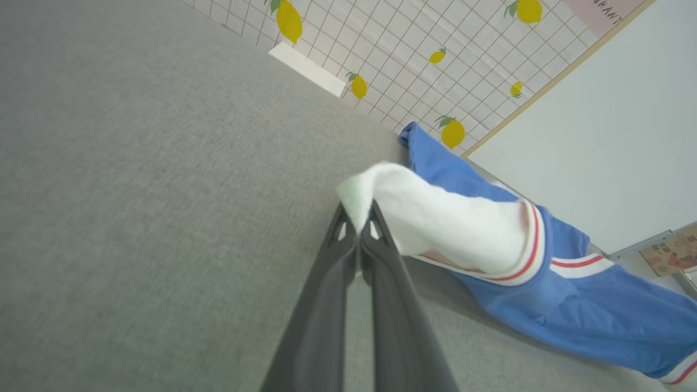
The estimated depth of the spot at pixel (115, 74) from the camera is 0.184 meters.
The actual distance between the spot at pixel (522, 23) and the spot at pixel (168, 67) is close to 0.748 meters.
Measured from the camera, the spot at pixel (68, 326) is 0.102 meters away.
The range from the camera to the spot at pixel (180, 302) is 0.125 meters.
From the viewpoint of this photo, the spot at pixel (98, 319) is 0.108 meters away.
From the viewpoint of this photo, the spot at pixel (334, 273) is 0.071 meters away.
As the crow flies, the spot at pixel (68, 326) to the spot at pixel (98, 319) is 0.011 meters.
